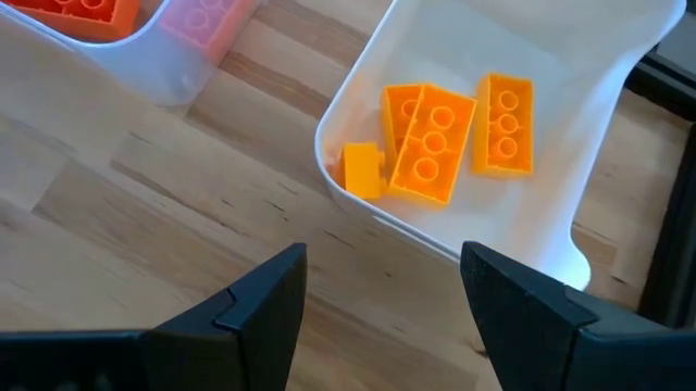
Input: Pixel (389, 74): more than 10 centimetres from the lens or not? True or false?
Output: true
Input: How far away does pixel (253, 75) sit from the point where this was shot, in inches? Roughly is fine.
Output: 9
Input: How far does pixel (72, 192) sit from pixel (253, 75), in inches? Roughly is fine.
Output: 5
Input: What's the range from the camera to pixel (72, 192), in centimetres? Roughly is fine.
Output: 21
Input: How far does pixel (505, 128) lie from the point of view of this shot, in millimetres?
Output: 234
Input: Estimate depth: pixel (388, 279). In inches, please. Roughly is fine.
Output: 9
